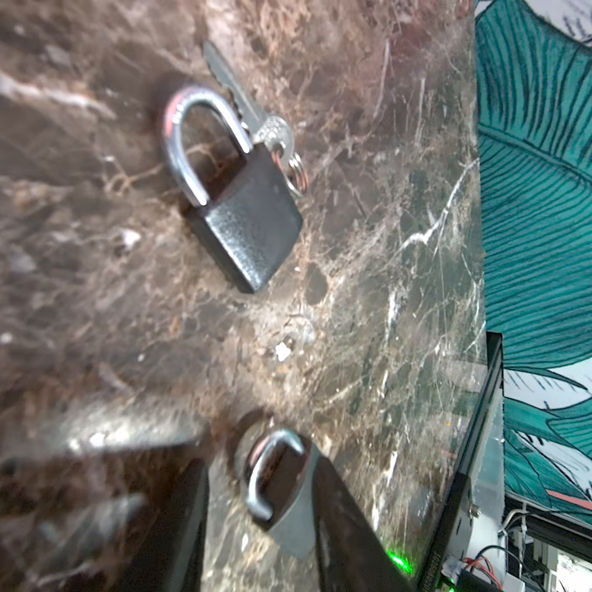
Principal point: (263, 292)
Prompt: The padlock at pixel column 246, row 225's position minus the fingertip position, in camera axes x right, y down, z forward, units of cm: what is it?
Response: (-0.1, -6.6, -0.3)

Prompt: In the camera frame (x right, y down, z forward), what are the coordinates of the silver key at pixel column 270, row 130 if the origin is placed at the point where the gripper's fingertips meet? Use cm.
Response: (0.6, -9.7, 1.2)

